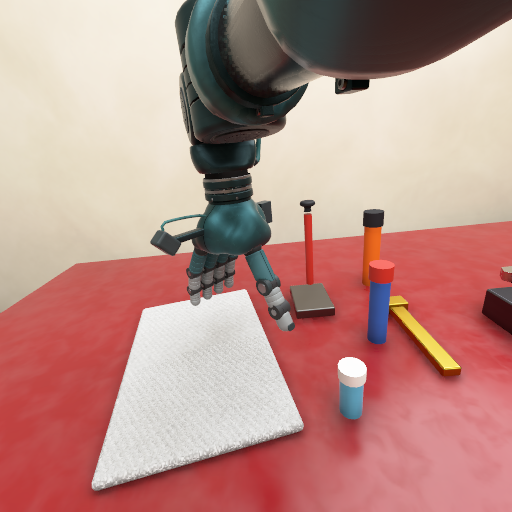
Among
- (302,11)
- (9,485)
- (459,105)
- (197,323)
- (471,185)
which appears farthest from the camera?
(471,185)

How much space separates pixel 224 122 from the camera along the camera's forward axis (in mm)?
207

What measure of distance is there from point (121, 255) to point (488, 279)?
3.744 feet

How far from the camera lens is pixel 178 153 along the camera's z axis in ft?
3.19

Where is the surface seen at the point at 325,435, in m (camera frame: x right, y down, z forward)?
(0.075, 0.194, 0.303)

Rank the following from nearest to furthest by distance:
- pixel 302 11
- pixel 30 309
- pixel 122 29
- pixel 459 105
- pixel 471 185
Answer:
pixel 302 11 < pixel 30 309 < pixel 122 29 < pixel 459 105 < pixel 471 185

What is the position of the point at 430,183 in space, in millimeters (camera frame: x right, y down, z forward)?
(637, -265, 1022)

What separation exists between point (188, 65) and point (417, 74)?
1.02 metres

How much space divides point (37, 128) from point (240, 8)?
114.5cm

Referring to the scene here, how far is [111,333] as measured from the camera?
0.52 m

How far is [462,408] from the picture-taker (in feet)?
1.04

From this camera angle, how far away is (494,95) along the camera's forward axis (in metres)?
0.92

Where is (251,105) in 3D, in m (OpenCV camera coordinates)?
(-0.003, -0.096, 0.179)

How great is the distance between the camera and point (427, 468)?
26.4 centimetres

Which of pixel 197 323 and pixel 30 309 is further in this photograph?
pixel 30 309

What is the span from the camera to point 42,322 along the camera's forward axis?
1.927 ft

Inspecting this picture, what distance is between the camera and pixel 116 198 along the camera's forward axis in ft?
3.37

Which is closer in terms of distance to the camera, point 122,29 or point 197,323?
point 197,323

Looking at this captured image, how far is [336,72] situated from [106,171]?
1089 mm

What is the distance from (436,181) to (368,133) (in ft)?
1.04

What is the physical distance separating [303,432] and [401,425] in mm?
107

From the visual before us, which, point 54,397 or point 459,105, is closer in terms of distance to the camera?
point 54,397

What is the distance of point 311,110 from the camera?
0.93m
